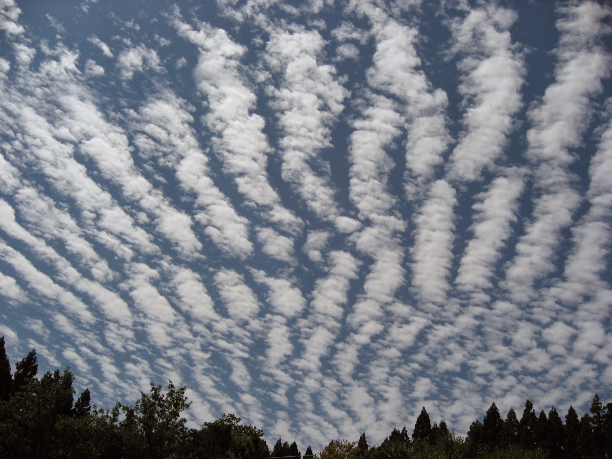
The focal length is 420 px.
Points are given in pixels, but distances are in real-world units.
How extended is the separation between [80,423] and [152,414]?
34.6 ft

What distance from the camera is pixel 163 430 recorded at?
1906 inches

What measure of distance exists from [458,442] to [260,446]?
118 ft

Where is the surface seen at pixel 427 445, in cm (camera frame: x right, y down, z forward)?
(2074, 3692, 7225)

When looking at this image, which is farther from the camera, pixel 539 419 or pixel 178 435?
pixel 539 419

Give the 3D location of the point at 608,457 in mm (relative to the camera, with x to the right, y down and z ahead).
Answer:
(36378, 27450, 50750)

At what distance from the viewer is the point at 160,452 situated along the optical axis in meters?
48.1

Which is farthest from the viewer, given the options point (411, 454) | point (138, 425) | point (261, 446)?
point (261, 446)

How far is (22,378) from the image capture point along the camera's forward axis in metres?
70.8

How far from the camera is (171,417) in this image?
162 feet

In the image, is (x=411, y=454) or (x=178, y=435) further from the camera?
(x=411, y=454)

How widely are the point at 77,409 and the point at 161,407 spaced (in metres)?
38.0

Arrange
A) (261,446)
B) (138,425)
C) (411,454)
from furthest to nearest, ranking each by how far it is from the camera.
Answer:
1. (261,446)
2. (411,454)
3. (138,425)

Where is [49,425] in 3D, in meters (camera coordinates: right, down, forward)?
(-29.54, 22.66, 48.66)

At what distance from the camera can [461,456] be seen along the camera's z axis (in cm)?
7000

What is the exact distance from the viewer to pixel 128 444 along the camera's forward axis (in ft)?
168

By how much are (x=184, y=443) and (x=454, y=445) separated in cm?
4759

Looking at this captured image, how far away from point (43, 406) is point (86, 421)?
629 centimetres

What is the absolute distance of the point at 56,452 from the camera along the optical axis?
48.1m

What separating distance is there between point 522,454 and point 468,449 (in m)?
10.1

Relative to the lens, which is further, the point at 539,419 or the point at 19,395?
the point at 539,419

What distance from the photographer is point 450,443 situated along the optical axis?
74.9 meters

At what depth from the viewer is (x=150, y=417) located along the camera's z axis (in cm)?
4859
